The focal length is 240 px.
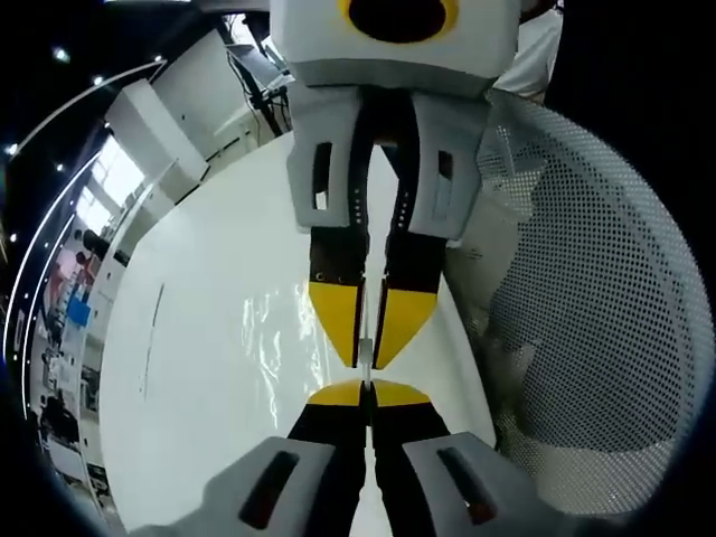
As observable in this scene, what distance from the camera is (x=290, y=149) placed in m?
0.540

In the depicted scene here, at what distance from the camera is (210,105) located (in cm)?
287.3

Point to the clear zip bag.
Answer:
[294, 336]

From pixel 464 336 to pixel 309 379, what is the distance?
0.514 feet

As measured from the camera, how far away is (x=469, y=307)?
0.230 meters

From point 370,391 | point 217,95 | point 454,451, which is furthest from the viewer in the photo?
point 217,95

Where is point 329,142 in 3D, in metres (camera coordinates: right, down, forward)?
(-0.014, -0.052, 0.086)

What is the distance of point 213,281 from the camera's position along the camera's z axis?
0.354 m

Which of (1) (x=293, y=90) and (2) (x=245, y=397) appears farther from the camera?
(2) (x=245, y=397)

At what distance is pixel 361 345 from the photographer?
12.3 cm

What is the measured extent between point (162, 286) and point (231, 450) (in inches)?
17.76

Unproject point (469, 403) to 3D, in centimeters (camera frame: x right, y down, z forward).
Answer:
(8.8, 11.3, 16.3)

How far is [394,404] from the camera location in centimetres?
8.5

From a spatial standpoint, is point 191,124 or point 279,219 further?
point 191,124

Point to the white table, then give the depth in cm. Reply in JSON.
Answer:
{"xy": [200, 336], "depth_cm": 29.7}

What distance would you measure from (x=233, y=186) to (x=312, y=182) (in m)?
0.597

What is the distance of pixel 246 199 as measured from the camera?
0.464 meters

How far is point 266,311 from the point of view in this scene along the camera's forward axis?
28.0 cm

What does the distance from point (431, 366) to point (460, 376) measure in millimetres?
28
